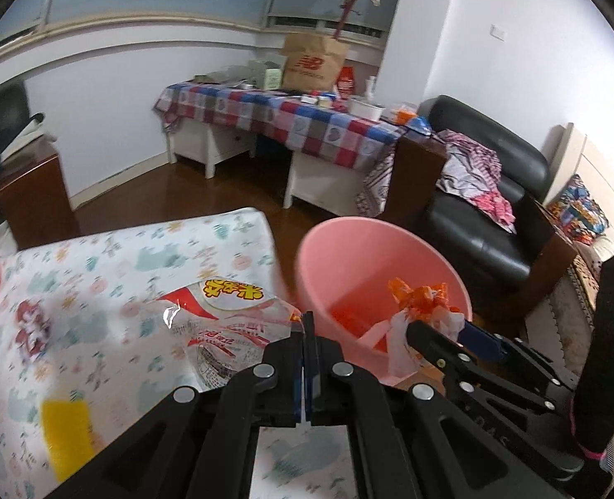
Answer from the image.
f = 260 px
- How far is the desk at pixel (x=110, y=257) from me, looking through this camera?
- Maybe 10 inches.
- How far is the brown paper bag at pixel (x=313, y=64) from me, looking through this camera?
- Maybe 43 inches.
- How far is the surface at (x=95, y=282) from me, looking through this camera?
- Maybe 9 inches.
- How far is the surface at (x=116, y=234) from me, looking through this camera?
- Maybe 10 inches.
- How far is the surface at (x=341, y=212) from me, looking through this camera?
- Maybe 46 inches.
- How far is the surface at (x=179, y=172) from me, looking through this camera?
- Maybe 54 inches.
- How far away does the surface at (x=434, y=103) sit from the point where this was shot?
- Depth: 44 inches.
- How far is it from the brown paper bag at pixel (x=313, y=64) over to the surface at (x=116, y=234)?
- The distance is about 51 inches.
